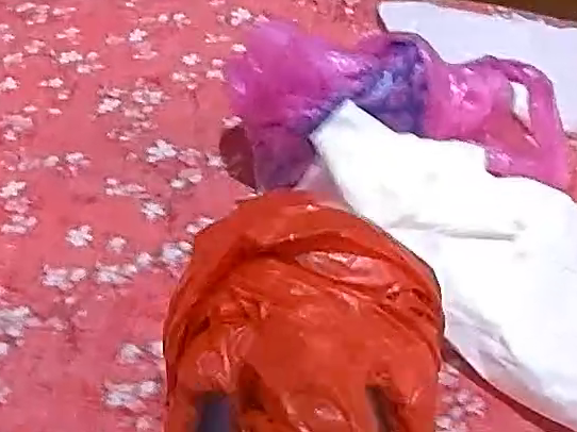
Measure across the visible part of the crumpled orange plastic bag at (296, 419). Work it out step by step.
Real size: about 5.4 cm
Opposite edges: (164, 419), (434, 419)
Size in pixels = 434 - 164 = 270 px
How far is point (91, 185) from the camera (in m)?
0.238
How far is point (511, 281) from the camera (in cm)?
18.7
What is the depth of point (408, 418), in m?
0.121
